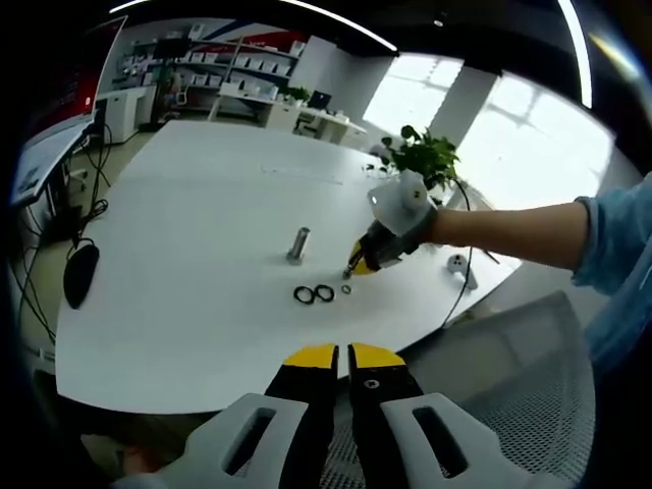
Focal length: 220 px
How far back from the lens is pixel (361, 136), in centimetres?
About 308.7 cm.

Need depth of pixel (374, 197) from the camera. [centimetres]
About 26.9 cm.

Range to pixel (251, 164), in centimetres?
About 60.0 cm.

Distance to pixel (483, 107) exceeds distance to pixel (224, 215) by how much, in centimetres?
About 144.5 cm.

